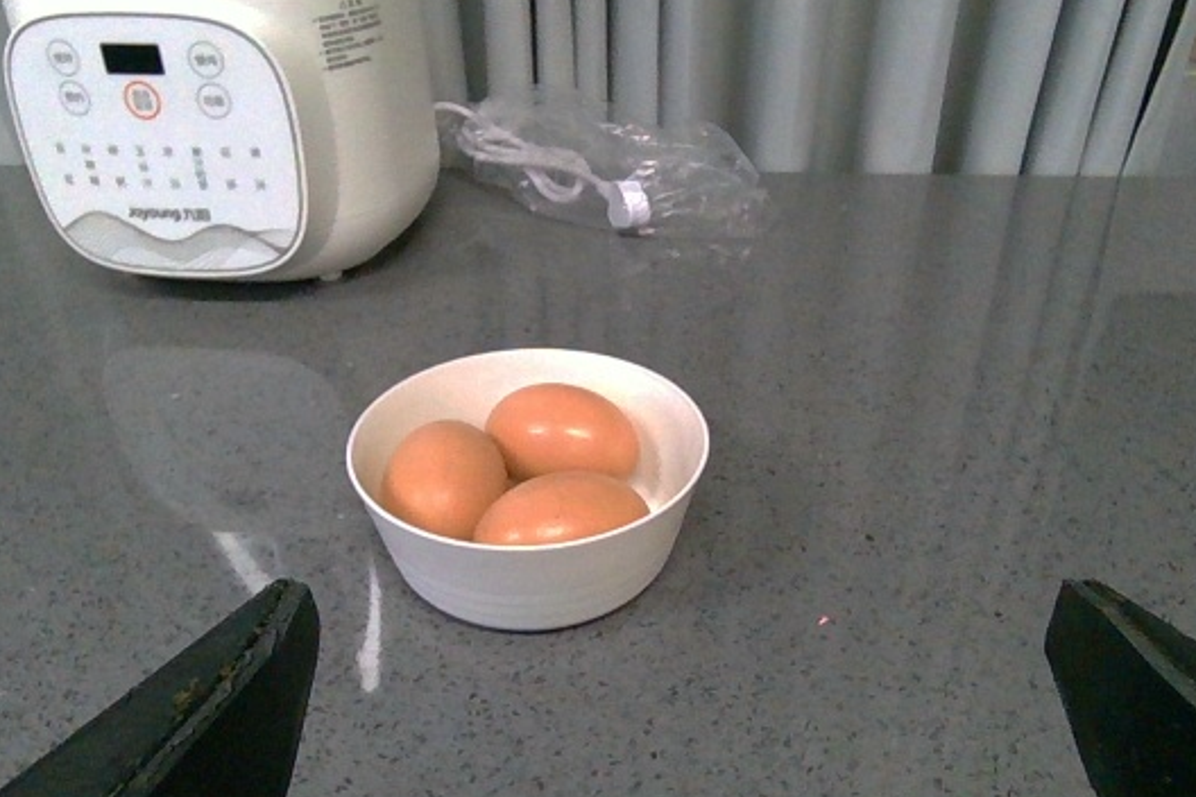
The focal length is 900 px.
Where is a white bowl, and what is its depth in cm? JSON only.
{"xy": [553, 585], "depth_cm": 26.4}
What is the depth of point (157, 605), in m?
0.300
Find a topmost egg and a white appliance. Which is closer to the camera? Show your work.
Topmost egg: pixel (549, 426), depth: about 31.8 cm
White appliance: pixel (220, 98), depth: about 43.6 cm
Compare the depths: 31.8 < 43.6
Closer to the camera: topmost egg
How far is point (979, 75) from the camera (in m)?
0.707
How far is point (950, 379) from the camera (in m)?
0.428
